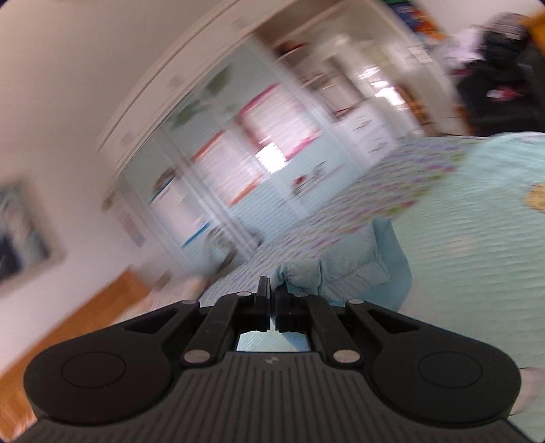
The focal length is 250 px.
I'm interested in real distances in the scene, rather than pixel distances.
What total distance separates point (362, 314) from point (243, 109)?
2306 mm

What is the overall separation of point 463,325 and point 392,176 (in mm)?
775

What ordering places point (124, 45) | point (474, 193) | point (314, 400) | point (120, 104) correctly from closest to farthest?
1. point (314, 400)
2. point (474, 193)
3. point (124, 45)
4. point (120, 104)

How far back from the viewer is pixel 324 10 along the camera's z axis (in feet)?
6.894

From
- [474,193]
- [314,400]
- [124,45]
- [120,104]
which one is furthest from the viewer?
[120,104]

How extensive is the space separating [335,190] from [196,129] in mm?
1414

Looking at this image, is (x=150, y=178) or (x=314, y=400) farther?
(x=150, y=178)

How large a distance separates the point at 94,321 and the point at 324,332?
183.7 centimetres

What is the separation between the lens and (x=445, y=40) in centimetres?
135.5

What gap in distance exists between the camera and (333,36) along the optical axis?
7.775 ft

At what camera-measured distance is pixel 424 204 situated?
1.770 ft

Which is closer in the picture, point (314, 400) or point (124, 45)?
point (314, 400)

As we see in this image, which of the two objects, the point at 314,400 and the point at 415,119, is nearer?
the point at 314,400

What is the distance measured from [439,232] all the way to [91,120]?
2.943 metres

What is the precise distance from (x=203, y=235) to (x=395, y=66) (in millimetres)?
2853

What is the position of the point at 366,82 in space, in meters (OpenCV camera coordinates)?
(1.053, -1.593, 2.455)

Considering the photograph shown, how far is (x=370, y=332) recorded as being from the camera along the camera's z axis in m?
0.066

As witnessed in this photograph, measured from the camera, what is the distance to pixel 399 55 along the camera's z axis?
1956 millimetres

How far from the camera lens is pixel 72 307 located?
132.8 cm

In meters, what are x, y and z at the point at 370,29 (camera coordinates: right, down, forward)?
(1.048, -2.087, 2.032)

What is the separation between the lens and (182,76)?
2077 mm

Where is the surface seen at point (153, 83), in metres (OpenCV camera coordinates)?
(-1.234, -1.422, 2.127)

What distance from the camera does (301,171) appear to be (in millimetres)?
2182
